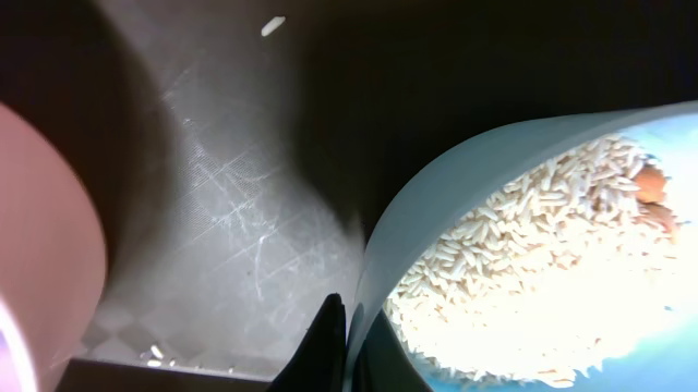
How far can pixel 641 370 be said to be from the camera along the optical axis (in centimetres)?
11.7

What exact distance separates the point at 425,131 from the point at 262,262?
0.069m

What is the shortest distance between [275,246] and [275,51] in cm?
6.1

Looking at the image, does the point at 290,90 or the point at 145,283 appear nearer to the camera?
the point at 290,90

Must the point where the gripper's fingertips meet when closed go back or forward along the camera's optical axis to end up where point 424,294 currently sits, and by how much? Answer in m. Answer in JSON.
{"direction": "forward", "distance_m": 0.019}

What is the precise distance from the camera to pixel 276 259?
0.120 m

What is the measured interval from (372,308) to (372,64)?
0.064 metres

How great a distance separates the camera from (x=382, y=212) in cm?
11.4

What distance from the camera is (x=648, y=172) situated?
0.102 m

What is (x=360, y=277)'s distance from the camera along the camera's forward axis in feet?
0.392

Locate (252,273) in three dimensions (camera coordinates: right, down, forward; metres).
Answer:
(-0.032, 0.027, 0.122)

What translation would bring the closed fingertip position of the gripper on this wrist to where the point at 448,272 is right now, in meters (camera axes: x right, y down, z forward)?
(0.033, -0.010, 0.017)

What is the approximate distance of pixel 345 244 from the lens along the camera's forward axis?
0.118 meters

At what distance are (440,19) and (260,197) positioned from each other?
0.073 m

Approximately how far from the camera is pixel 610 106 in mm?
102

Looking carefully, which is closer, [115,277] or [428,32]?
[428,32]

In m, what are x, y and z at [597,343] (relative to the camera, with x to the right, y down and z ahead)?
(0.087, 0.052, 0.122)

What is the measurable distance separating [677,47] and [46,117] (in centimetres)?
17.8

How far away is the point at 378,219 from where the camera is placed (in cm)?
11.5

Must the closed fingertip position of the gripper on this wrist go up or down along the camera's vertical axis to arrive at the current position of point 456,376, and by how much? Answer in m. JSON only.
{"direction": "down", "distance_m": 0.030}

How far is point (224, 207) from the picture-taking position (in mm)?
112

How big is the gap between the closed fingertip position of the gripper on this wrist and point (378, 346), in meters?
0.031

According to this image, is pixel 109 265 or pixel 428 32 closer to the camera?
pixel 428 32

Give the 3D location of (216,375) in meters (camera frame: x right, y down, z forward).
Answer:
(-0.051, 0.072, 0.139)

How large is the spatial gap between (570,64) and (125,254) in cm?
14.9
